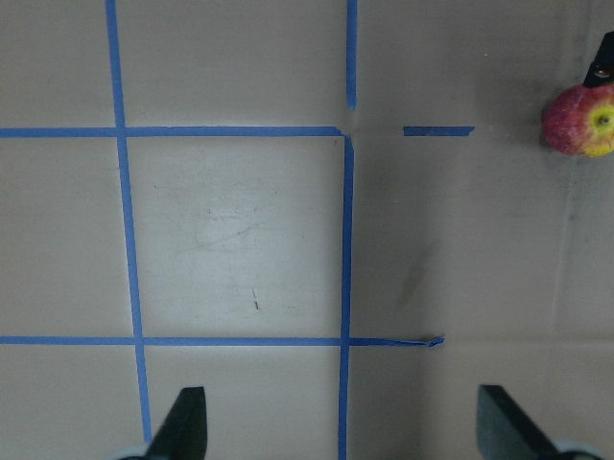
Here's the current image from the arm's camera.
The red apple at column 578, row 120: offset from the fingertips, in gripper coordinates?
Right 23.6 centimetres / up 13.4 centimetres / forward 26.3 centimetres.
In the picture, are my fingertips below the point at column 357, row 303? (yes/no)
Yes.
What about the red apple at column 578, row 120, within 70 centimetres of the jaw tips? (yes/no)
Yes.
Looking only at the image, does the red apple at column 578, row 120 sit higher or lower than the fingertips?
Higher.
